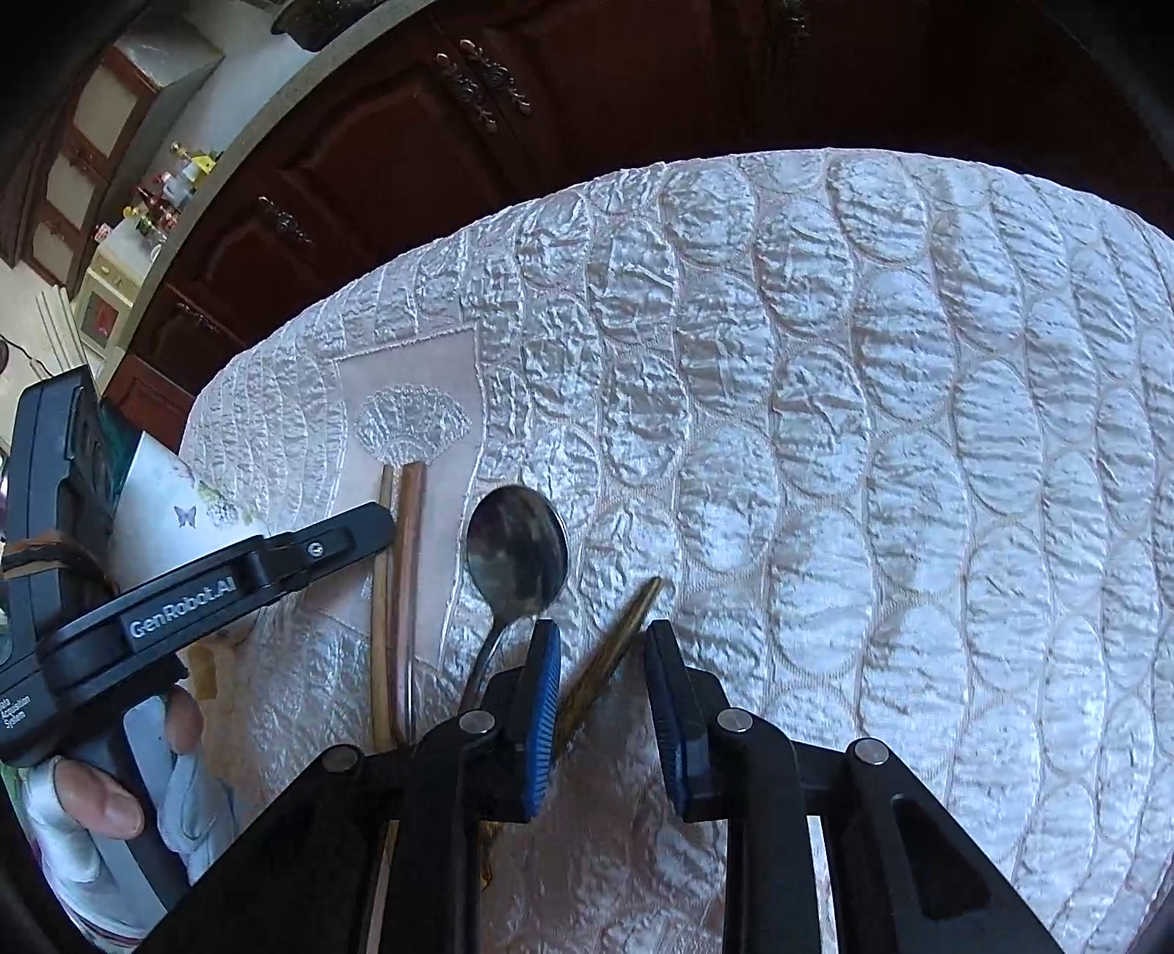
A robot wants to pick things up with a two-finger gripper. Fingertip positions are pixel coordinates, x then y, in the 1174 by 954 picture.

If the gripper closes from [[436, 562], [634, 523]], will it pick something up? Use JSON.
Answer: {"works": true}

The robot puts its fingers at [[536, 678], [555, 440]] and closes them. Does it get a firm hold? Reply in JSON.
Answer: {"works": false, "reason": "blocked"}

